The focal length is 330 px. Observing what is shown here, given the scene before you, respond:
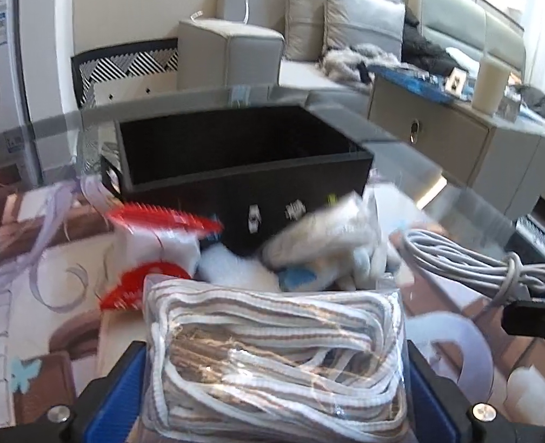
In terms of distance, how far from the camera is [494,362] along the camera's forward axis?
7.22 inches

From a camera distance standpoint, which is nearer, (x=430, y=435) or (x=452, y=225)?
(x=430, y=435)

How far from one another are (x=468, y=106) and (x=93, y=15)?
154.3cm

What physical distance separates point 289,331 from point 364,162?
0.171m

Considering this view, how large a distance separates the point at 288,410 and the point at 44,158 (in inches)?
16.81

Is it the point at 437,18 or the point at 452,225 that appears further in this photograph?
the point at 437,18

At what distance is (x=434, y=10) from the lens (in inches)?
66.35

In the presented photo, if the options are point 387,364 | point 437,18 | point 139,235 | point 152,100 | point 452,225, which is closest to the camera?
point 387,364

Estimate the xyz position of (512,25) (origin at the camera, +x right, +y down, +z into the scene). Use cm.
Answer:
(232.0, -200.5, 218.1)

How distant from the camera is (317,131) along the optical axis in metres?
0.292

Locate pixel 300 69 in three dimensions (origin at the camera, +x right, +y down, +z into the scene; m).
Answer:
(0.113, -0.630, 1.270)

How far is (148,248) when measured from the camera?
16.6 centimetres

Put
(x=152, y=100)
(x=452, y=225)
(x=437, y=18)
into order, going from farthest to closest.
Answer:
1. (x=437, y=18)
2. (x=152, y=100)
3. (x=452, y=225)

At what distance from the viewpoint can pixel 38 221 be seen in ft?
0.816

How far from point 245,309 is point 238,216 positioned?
0.115m

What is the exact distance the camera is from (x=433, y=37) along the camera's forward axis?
5.861 ft

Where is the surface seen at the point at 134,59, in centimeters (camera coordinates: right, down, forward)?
(-66.1, -79.8, 137.7)

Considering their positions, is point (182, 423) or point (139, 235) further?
point (139, 235)

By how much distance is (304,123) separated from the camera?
1.011 ft

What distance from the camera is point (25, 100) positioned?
2.784 feet

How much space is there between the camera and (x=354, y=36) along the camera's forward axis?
1.278 meters

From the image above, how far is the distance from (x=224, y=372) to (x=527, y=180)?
118.4cm

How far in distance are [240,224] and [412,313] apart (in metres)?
0.136
